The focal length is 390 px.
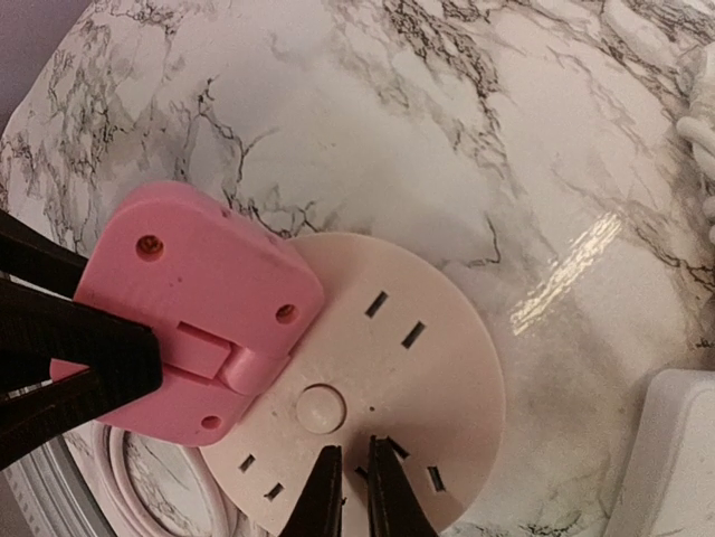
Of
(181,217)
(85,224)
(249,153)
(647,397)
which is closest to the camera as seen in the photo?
(181,217)

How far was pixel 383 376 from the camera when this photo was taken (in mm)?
98

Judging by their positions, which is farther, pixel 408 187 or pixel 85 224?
pixel 85 224

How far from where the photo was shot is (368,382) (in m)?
0.099

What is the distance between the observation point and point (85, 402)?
7.0 centimetres

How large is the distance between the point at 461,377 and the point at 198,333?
6.5 centimetres

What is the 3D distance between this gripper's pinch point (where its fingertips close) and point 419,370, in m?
0.030

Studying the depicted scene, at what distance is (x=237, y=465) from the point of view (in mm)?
107

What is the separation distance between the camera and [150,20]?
203 mm

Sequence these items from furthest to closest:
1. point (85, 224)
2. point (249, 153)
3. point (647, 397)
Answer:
1. point (85, 224)
2. point (249, 153)
3. point (647, 397)

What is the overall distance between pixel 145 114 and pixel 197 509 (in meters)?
0.207

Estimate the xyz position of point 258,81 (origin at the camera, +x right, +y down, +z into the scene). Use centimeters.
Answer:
(-4.1, -8.5, 16.0)

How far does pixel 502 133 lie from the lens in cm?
12.3

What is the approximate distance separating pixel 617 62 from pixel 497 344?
11.8 centimetres

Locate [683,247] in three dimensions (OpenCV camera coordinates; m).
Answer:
(0.115, -0.006, 0.097)

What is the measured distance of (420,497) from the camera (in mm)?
89

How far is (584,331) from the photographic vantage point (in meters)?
0.107

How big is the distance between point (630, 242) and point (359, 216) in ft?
0.315

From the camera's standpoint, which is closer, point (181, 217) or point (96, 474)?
point (181, 217)

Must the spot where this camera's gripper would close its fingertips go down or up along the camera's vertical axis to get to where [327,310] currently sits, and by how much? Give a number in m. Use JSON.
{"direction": "up", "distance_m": 0.040}

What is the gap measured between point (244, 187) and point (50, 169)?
19.3cm

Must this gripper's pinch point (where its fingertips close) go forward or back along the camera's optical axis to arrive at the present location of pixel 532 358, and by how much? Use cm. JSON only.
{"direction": "forward", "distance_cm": 1.8}

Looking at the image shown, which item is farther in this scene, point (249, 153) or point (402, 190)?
point (249, 153)

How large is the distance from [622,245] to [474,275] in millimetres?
53

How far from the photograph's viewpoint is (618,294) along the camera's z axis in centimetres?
10.4

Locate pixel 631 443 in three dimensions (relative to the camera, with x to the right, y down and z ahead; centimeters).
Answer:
(9.5, 6.0, 9.6)

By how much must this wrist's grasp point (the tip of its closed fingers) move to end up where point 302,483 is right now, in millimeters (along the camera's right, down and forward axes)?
(-15, 12, 6)
